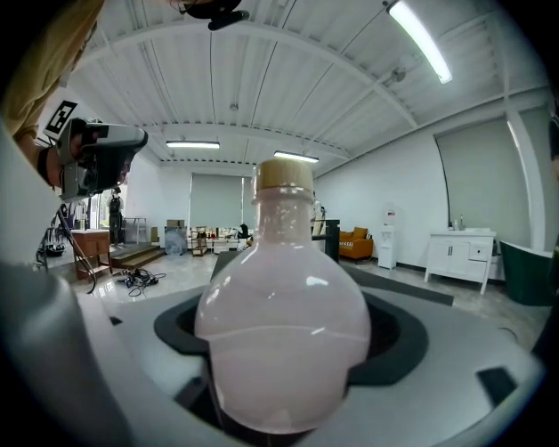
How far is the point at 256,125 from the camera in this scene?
219.7 centimetres

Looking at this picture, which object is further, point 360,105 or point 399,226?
point 399,226

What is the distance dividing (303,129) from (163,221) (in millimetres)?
4616

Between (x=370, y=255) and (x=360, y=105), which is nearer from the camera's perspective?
(x=360, y=105)

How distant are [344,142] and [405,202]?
1898 millimetres

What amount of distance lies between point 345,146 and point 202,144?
326.5 cm

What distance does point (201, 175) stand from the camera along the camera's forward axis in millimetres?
3866

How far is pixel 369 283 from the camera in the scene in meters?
0.312

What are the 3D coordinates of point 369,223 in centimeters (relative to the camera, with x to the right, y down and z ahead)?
(211.2, 1.8, 276.3)

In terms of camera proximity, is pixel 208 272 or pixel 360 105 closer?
pixel 360 105

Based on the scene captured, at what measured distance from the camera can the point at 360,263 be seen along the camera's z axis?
2.559 m

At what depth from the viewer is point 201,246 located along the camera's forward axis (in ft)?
11.986

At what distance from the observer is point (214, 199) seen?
4030 mm

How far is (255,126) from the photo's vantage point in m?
2.243

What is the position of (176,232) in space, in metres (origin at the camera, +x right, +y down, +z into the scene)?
(-2.873, 0.272, 3.208)

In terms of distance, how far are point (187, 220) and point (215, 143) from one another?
2.598 metres

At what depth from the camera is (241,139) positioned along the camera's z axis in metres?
2.674

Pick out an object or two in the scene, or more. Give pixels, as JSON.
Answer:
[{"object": "tan cap", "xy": [285, 174]}]
